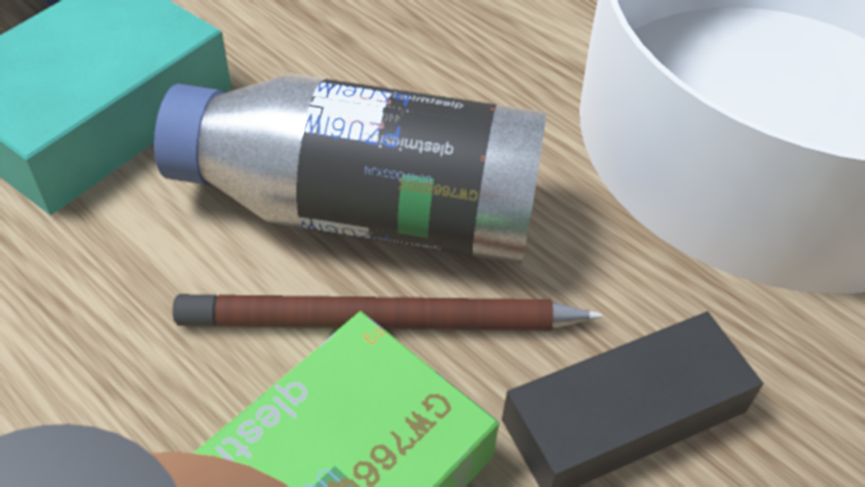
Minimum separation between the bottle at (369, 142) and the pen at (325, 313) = 0.011 metres
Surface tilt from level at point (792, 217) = 89°
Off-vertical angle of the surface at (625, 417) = 90°
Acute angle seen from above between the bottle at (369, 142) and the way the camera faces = 83°
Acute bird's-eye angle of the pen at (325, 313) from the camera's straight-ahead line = 87°
